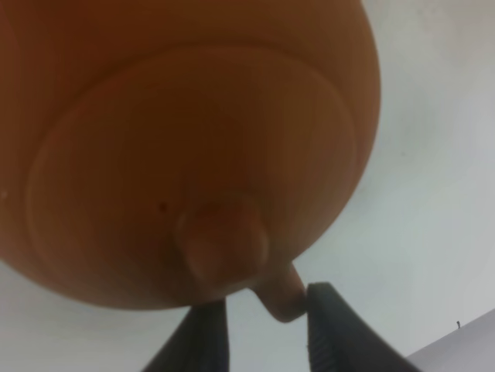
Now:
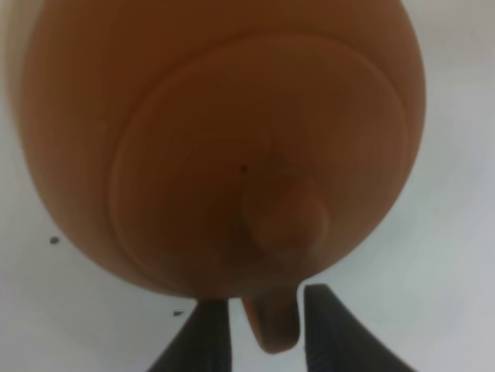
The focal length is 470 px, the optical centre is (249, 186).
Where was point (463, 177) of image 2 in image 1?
[393, 138]
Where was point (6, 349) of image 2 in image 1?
out of view
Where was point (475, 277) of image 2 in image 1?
[392, 238]
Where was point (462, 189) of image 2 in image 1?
[391, 150]
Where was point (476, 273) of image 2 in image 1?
[393, 235]
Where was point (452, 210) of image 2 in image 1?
[378, 171]
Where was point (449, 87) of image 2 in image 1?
[390, 40]
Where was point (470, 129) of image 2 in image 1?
[405, 89]
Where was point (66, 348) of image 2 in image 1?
out of view
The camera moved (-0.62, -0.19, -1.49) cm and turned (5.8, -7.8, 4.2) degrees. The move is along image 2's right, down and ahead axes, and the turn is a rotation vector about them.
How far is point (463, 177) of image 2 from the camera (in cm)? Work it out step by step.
Match in image 1: (393, 138)
Lens distortion: small
With the camera's turn undone = (393, 138) rotated by (-5.8, 7.8, -4.2) degrees = (463, 171)
Shift in y = 171 − 177 = -6 px, too small to triangulate
Depth ≈ 21.1 cm
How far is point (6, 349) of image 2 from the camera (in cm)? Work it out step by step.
Match in image 1: out of view, so can't triangulate
Depth ≈ 19.4 cm
